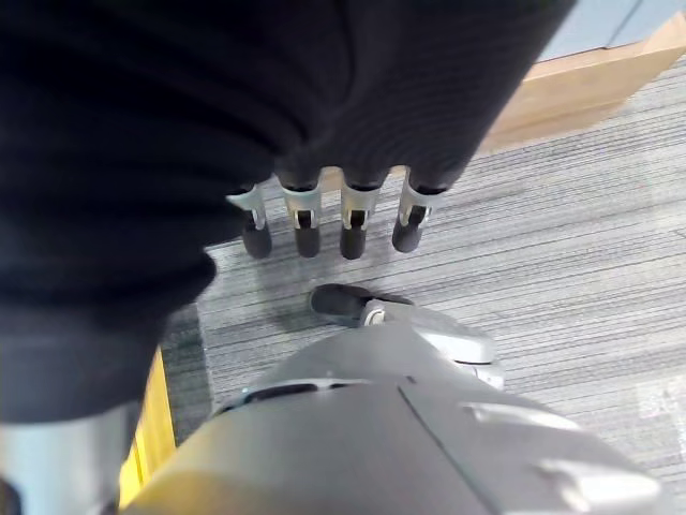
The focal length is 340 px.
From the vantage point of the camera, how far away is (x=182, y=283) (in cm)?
6.3

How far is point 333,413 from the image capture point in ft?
0.22

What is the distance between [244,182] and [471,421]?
0.08 meters

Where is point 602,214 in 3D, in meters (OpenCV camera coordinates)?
(0.474, -0.103, 0.582)

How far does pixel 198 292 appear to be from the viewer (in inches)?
2.76

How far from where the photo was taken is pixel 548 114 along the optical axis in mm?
518

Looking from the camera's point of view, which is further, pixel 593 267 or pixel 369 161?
pixel 593 267

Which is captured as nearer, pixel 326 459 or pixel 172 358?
pixel 326 459

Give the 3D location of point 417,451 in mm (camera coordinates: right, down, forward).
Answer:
(20, 40, 77)

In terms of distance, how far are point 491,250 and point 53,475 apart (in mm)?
627

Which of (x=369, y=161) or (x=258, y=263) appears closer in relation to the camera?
(x=369, y=161)

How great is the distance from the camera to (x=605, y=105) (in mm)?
504

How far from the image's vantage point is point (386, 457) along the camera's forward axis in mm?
75

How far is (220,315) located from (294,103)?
23.04 inches

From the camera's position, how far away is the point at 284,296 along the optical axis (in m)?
0.59

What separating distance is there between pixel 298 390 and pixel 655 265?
758mm

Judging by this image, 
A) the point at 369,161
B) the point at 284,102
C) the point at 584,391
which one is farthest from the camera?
the point at 584,391

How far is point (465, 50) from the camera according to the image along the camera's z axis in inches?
2.51

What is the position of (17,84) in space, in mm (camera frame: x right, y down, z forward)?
(-38, -23, 41)

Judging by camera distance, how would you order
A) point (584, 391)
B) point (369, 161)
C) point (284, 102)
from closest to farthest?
point (284, 102) → point (369, 161) → point (584, 391)

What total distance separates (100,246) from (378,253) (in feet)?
1.89

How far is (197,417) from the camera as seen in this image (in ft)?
1.97
